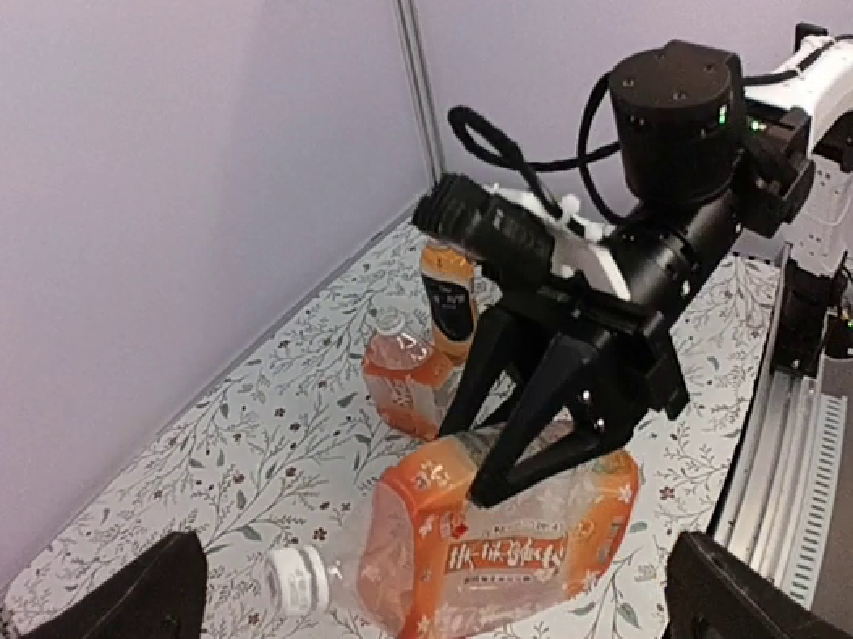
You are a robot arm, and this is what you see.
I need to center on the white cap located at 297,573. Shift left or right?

left

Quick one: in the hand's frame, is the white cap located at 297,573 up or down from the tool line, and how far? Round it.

10 cm down

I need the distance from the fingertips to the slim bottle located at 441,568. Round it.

approximately 15 cm

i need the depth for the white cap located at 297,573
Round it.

approximately 20 cm

